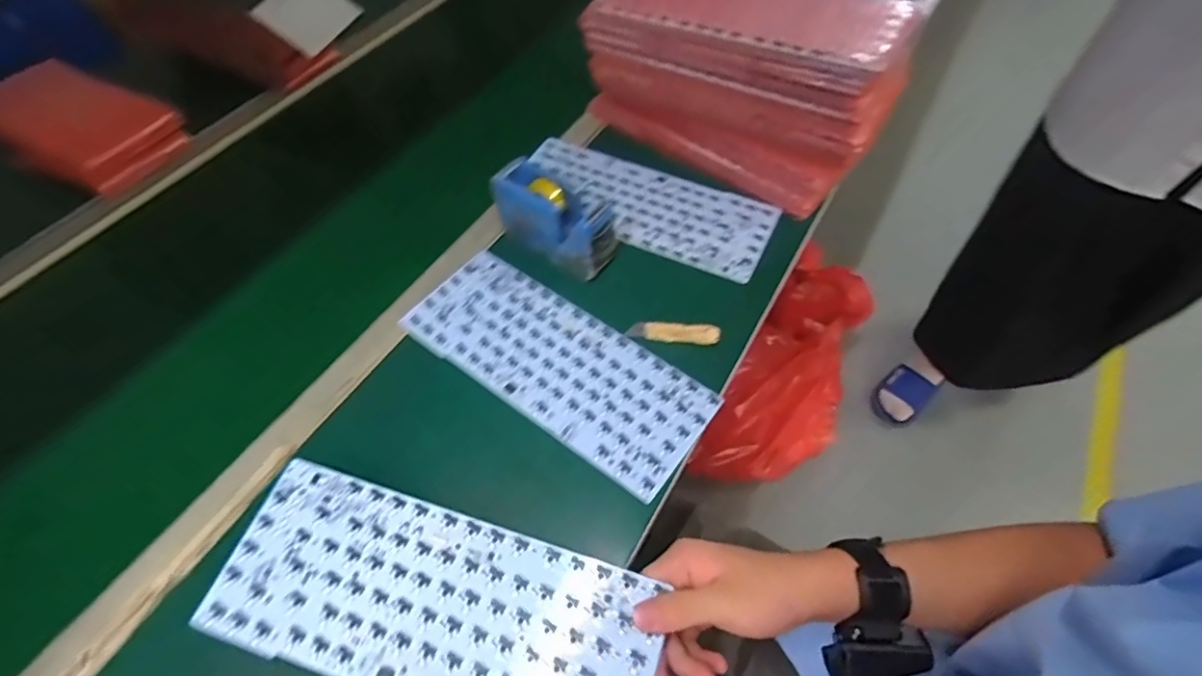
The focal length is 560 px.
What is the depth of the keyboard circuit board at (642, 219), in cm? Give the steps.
Edges: (529, 159), (768, 241)
Real span: about 30.0 cm
Span in pixels = sqrt((768 - 529)^2 + (241 - 159)^2) = 253 px
Depth = focal length * real span / span in pixels = 560 * 30.0 / 253 = 66.4 cm
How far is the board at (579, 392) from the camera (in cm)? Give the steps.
Edges: (444, 280), (688, 454)
Real span: about 29.2 cm
Span in pixels = sqrt((688 - 444)^2 + (454 - 280)^2) = 300 px
Depth = focal length * real span / span in pixels = 560 * 29.2 / 300 = 54.5 cm
